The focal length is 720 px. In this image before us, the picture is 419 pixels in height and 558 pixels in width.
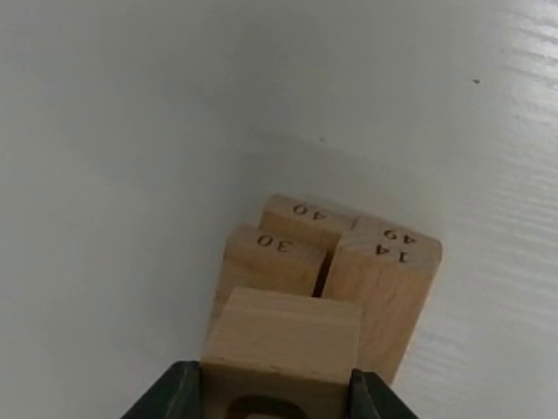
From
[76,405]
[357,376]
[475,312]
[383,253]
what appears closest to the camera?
[357,376]

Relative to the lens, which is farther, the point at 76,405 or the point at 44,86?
the point at 76,405

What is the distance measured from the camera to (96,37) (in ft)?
0.657

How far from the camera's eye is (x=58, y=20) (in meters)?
0.201

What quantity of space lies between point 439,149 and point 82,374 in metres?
0.139

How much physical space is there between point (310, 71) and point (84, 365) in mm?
124

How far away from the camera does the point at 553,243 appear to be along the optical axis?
0.622 ft

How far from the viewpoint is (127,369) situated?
9.17 inches

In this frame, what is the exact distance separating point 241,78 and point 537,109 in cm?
7.7

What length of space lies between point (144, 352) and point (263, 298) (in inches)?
3.56

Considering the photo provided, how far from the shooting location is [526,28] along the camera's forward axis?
176 mm

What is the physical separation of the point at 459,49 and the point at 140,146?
0.299ft

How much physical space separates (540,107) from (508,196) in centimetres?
2.4

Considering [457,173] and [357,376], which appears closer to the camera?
[357,376]

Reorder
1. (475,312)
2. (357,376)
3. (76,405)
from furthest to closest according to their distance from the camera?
(76,405), (475,312), (357,376)

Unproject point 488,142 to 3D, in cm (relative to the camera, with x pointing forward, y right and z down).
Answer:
(18.6, 5.4, -1.7)

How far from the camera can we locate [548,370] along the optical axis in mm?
201

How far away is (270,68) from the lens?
0.192 meters

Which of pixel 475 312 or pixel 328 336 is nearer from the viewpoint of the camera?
pixel 328 336

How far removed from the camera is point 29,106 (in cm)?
21.1

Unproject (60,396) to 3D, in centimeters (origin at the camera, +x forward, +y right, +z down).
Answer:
(24.3, -7.6, 6.5)

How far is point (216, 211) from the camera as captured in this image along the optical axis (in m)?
0.208

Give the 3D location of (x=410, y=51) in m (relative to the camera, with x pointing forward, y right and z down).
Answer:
(0.183, 0.033, -0.039)
